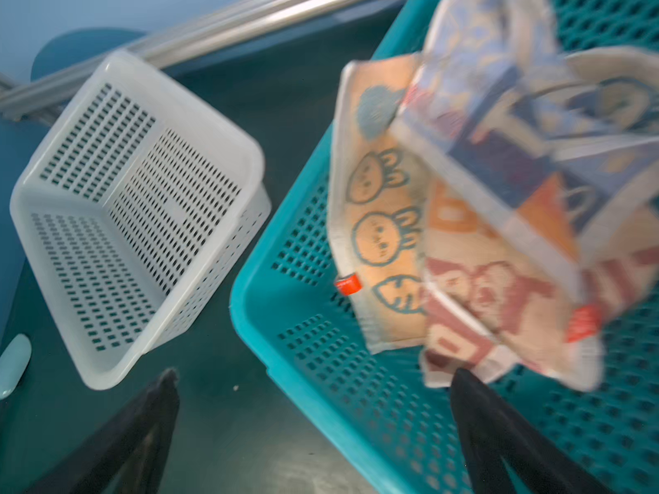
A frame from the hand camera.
**Question:** The spot at column 181, row 29 and the spot at column 294, row 308: distance in meters? Leave out the unit.
**Answer:** 0.422

**Question:** am i right that the spot at column 115, row 19 is further from camera than the spot at column 294, row 308
**Answer:** Yes

**Question:** Does the spot at column 414, row 446 sit beyond the 0.4 metres mark from the camera?
**Answer:** No

**Question:** Find the depth of the spot at column 181, row 29. (in meters) Leave out the unit.
**Answer:** 0.382

